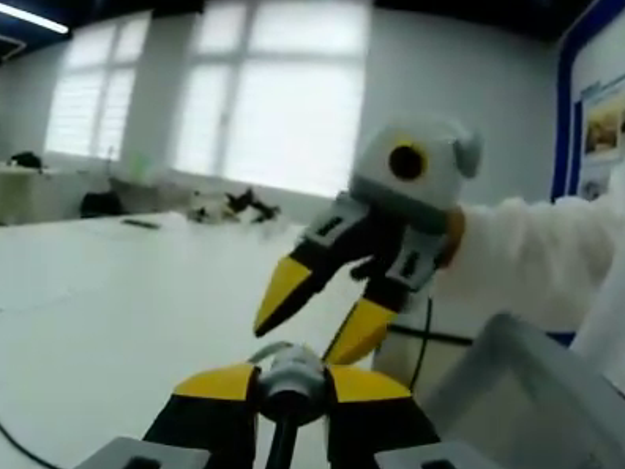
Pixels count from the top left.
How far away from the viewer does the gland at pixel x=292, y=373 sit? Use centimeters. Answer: 9.9
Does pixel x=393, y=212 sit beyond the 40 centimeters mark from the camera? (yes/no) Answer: No
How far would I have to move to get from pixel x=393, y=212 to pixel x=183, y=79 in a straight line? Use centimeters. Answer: 300.7
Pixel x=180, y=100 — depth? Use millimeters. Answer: 2651
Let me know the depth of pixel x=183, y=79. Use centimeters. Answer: 262.4
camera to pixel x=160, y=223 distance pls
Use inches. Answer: 55.8
